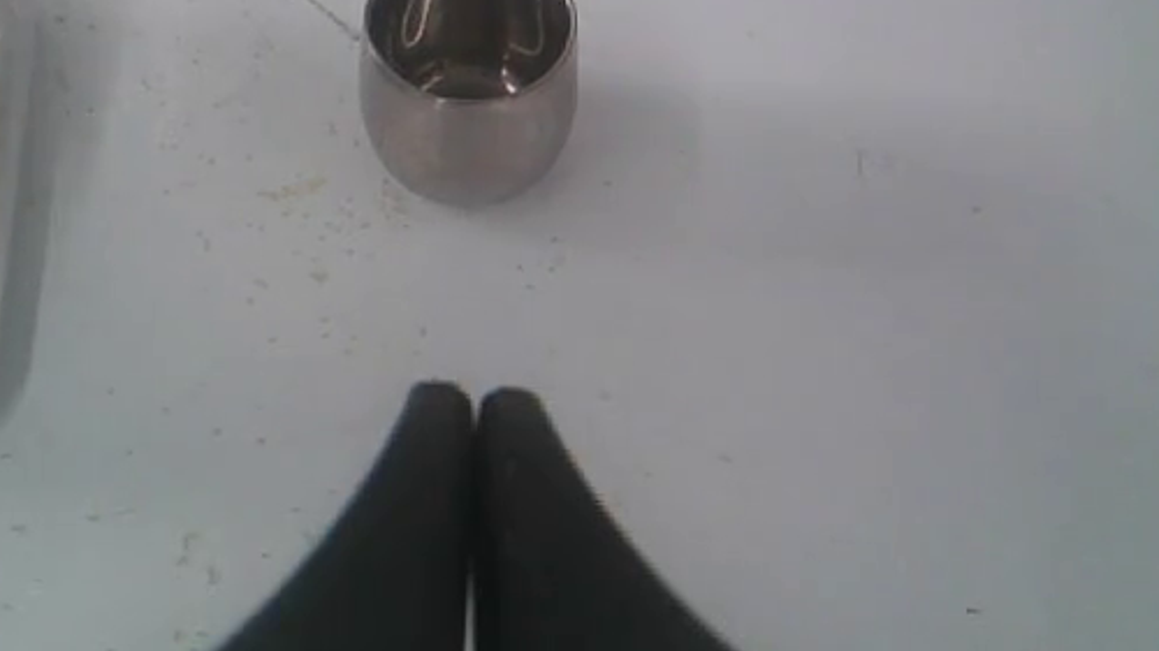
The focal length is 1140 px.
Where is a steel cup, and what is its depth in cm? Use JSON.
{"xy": [467, 68], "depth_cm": 42.3}
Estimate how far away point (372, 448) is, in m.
0.369
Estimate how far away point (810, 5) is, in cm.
46.2
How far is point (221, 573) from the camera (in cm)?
35.0
